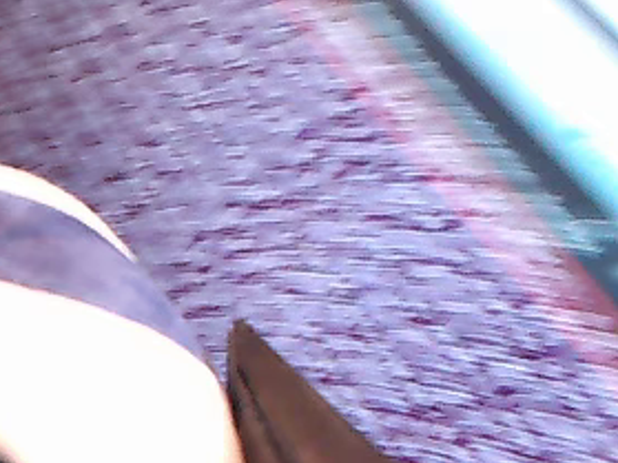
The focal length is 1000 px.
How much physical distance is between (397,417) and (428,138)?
0.223 ft

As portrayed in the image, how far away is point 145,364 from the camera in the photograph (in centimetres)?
9.8

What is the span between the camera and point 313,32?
0.260 m

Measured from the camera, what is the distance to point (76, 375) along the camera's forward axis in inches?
3.62

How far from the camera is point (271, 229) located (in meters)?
0.265

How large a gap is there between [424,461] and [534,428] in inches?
1.08

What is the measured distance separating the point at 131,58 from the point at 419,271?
0.104 m

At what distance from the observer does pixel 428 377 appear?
0.251 meters

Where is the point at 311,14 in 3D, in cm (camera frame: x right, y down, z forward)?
(0.1, -5.6, 26.1)

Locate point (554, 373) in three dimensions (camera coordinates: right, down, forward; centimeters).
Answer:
(5.4, 3.1, 24.0)

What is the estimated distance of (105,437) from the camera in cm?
8.8

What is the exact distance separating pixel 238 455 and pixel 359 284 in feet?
0.498

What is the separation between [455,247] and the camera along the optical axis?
9.74 inches

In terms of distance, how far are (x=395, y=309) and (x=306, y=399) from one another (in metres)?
0.145

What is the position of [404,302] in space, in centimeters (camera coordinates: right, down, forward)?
(2.3, 1.7, 25.3)

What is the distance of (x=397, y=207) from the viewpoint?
0.826 ft

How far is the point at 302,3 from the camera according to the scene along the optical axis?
262 mm
